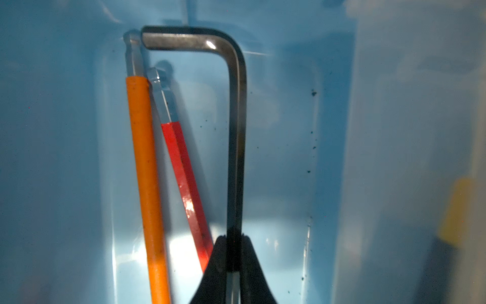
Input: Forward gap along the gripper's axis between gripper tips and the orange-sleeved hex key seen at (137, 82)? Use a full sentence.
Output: Only counting the approach direction, the orange-sleeved hex key seen at (137, 82) is forward of the fingertip plane by 3.3 centimetres.
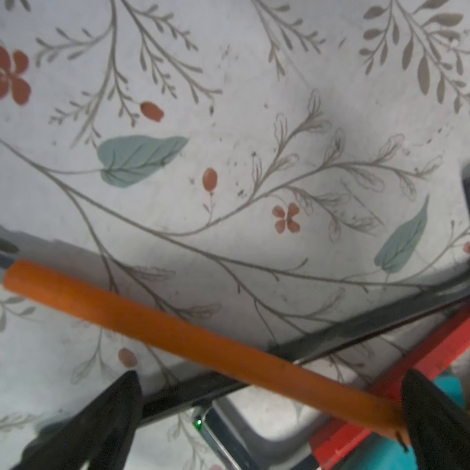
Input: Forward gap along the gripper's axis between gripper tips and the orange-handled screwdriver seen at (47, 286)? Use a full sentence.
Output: Only counting the approach direction, the orange-handled screwdriver seen at (47, 286) is forward of the fingertip plane by 1.3 centimetres.
